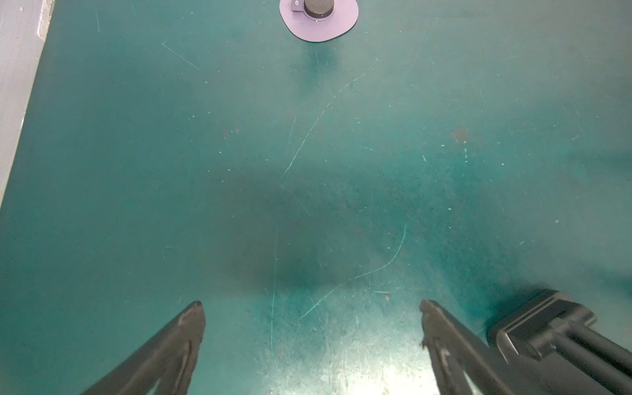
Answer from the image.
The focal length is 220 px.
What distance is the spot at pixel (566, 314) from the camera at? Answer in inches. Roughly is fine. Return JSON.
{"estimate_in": 6}
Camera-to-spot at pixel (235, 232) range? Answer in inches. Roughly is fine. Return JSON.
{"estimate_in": 7}
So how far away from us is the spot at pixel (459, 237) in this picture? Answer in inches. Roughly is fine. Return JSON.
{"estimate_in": 7}
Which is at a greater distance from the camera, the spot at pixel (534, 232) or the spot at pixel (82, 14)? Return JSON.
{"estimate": "spot at pixel (82, 14)"}
